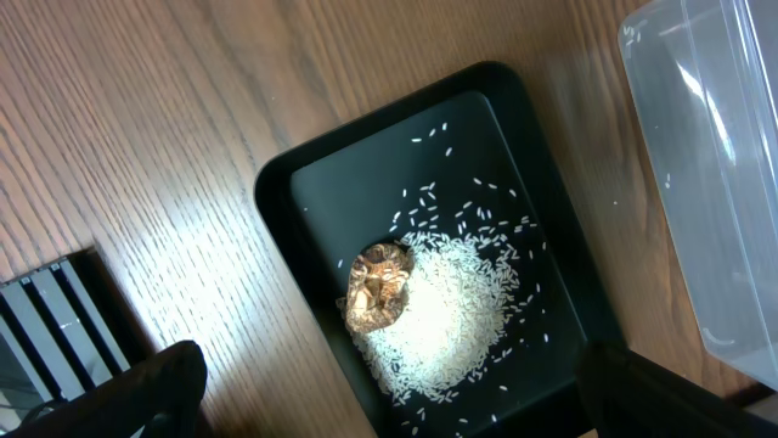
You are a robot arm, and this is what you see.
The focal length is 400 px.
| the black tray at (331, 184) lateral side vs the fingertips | Left |
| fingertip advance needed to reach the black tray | 19.6cm |
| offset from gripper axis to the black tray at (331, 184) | Left by 4.3cm, then down by 3.0cm |
